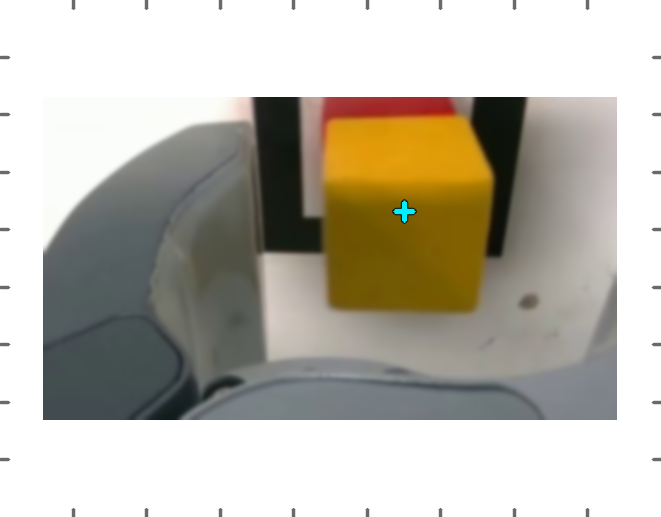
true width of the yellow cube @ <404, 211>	40 millimetres.
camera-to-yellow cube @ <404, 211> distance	146 millimetres.
